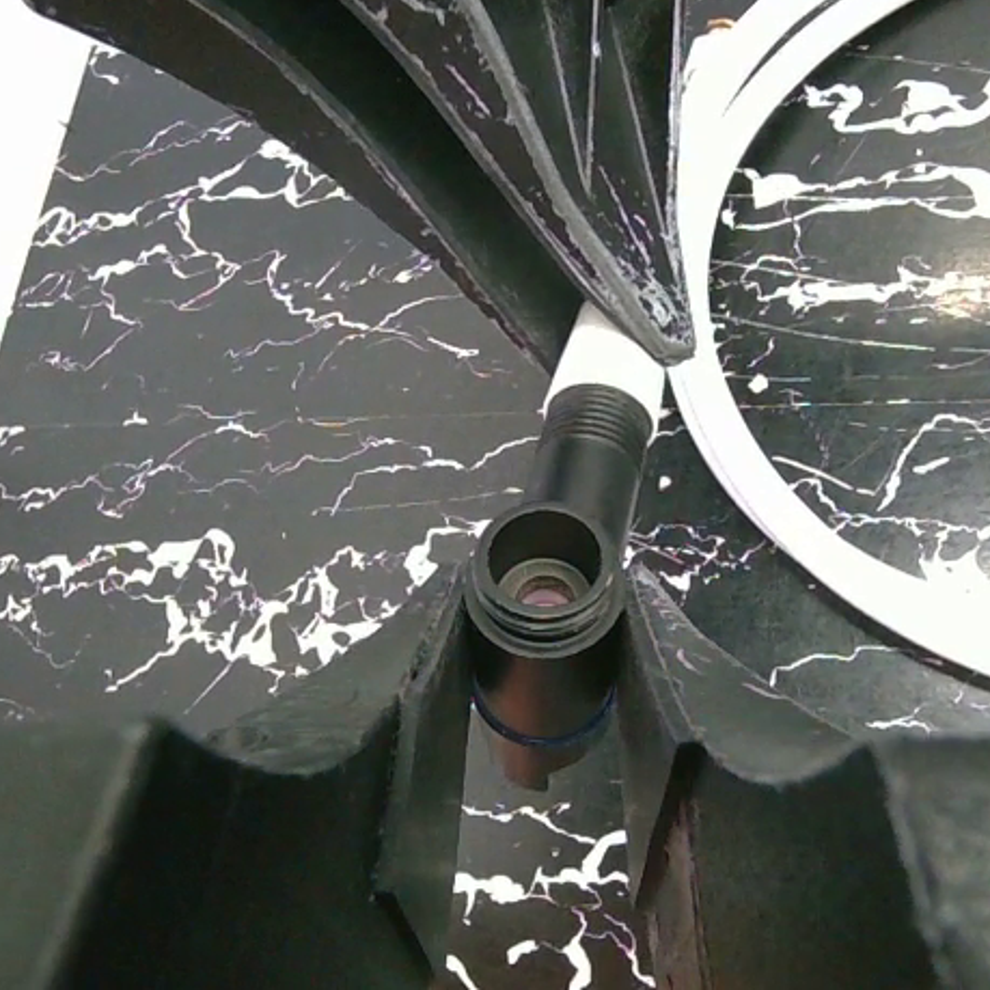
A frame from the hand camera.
Question: How much length does the black fitting at pixel (544, 585) have (inches)? Answer in JSON.
Answer: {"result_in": 2.8}

Question: What's the actual width across the black fitting at pixel (544, 585) (inches)? Answer in JSON.
Answer: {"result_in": 0.9}

Question: In this picture, how far from the camera is the black fitting at pixel (544, 585) (inches)? Answer in JSON.
Answer: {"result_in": 5.1}

